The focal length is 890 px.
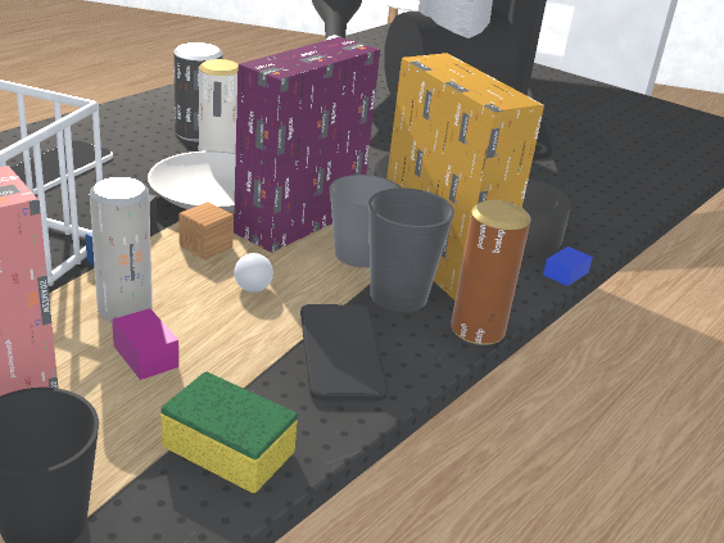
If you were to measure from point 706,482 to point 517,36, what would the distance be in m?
0.95

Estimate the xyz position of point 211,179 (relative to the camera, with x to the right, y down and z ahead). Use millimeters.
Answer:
(-191, -117, 1112)

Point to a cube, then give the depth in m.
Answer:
[206, 230], 0.931 m

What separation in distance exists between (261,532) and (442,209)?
39.1 cm

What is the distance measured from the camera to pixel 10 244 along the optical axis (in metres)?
0.57

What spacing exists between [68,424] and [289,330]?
279mm

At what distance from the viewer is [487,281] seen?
82.8cm

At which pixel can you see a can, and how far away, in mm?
(121, 247), 786 mm

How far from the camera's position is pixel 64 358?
0.78 m

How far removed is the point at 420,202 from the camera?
0.91 meters

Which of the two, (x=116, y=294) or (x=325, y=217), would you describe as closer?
(x=116, y=294)

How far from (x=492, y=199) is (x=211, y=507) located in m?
0.41

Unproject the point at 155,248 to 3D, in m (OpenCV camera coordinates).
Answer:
(-0.226, -0.026, 0.961)

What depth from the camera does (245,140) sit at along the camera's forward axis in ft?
3.08

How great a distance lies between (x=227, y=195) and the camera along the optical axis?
1.08 metres

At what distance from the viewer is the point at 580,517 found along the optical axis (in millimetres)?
1550

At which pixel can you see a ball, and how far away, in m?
(253, 272), 0.880 m

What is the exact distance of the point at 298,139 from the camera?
0.94m
